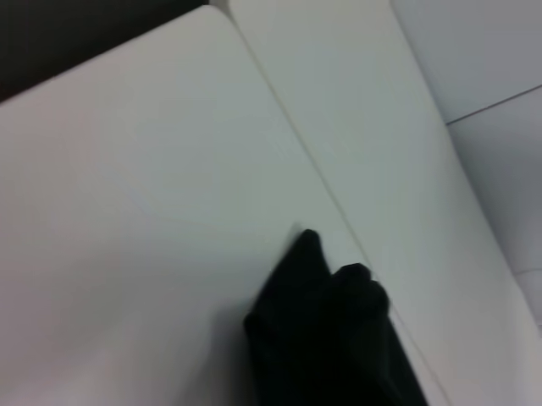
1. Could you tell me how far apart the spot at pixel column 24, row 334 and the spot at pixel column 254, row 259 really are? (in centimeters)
About 14.7 centimeters, straight-line.
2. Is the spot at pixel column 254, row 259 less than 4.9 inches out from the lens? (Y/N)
N.
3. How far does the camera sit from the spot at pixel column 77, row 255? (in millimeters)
I'd estimate 198 millimeters.
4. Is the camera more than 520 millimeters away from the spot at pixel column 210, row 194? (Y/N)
N.
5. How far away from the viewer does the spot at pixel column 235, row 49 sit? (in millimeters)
That's 365 millimeters.
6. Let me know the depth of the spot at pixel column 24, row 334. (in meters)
0.172 meters.
